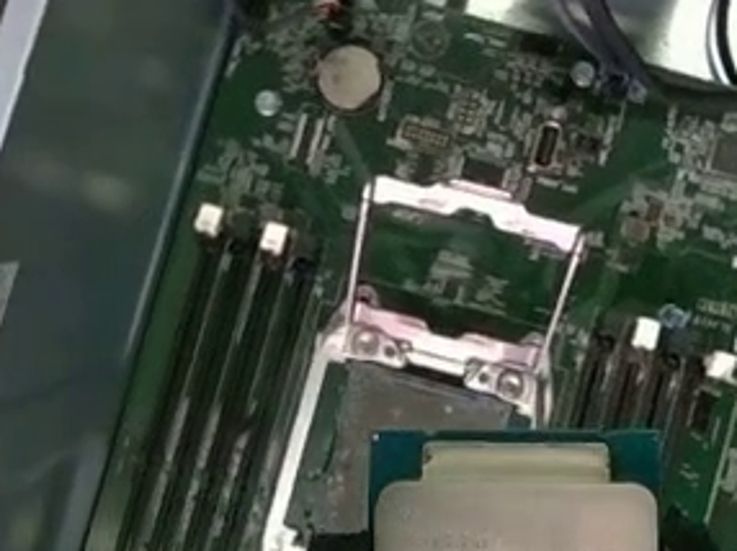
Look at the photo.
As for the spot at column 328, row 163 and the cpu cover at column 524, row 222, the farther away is the spot at column 328, row 163.
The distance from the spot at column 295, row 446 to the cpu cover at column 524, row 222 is 0.106 m.
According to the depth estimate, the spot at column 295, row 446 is 0.325 m from the camera.
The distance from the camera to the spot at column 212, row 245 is 0.322 m.
